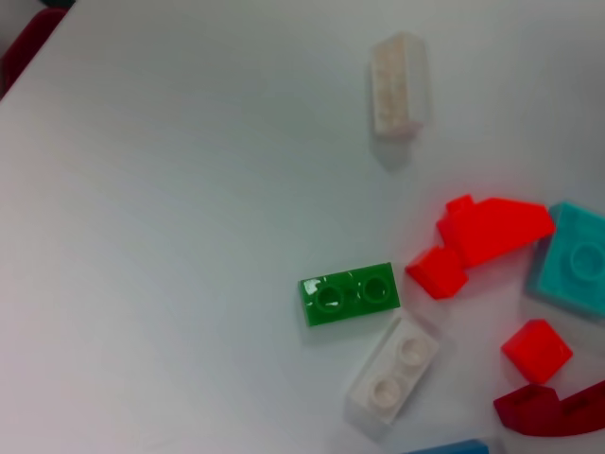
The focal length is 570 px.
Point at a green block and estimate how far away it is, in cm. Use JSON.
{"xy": [351, 293], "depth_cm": 18.9}
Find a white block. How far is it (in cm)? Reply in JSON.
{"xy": [391, 369], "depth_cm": 18.5}
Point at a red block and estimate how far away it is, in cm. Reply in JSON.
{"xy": [482, 237], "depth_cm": 19.0}
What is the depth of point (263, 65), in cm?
20.5
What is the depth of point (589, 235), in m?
0.199
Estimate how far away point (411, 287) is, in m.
0.198
